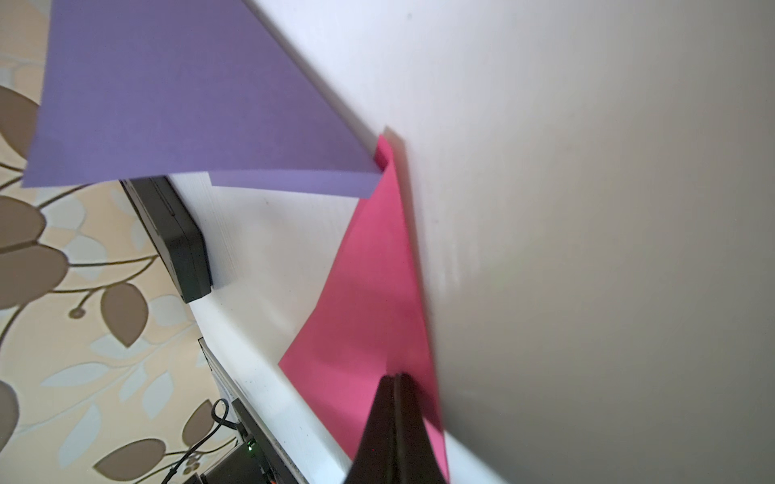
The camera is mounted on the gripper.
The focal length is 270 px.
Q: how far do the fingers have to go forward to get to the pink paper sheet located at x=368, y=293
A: ~7 mm
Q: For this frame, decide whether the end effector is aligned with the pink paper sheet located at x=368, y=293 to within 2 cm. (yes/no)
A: no
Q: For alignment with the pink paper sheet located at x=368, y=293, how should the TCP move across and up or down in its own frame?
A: left 8 mm and up 35 mm
